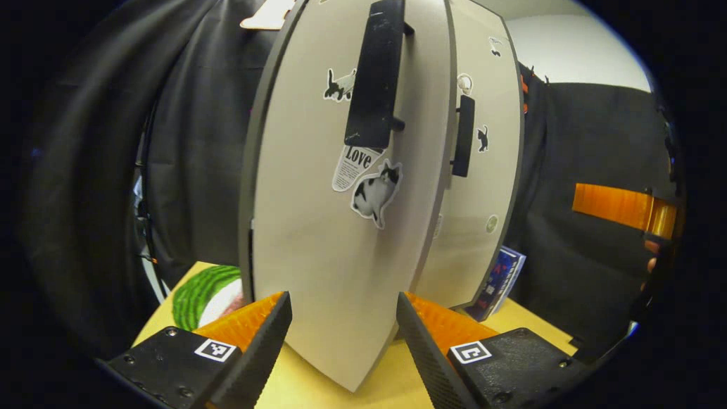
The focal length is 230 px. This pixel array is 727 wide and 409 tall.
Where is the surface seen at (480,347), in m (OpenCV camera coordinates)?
(0.050, 0.067, 0.066)

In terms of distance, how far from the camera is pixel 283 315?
4.58 inches

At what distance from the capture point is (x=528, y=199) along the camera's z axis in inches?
25.85

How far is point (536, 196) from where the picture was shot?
2.088 feet

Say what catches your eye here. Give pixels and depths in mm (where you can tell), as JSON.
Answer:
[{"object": "yellow table", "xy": [320, 407]}, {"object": "green-striped round mat", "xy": [204, 291], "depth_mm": 336}]

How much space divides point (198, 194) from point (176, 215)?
102 millimetres

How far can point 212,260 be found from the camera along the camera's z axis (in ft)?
1.91

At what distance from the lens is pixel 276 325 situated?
0.330 ft

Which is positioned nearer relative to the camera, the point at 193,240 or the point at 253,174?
the point at 253,174

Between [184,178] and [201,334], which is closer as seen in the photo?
[201,334]

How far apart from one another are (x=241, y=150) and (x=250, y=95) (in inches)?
7.20

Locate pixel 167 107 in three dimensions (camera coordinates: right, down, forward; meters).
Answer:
(-0.526, -0.300, 0.381)

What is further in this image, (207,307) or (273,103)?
(207,307)

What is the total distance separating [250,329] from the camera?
8.4 cm

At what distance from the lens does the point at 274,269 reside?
0.857 feet

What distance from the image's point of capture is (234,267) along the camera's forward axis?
0.46m

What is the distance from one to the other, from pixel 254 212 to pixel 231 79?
0.50 meters

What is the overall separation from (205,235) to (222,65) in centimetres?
58.6
